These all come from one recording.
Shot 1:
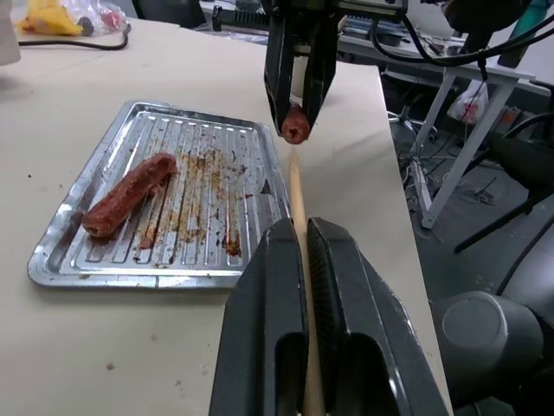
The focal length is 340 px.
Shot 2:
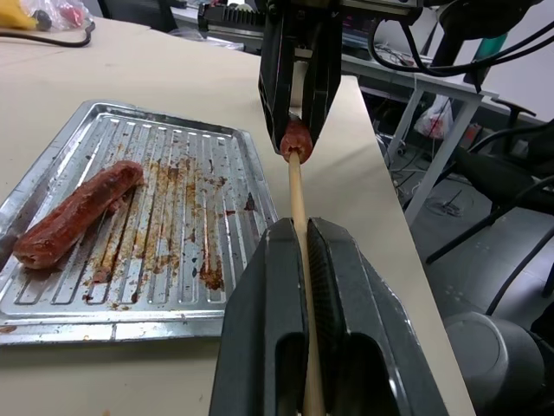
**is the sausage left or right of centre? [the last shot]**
left

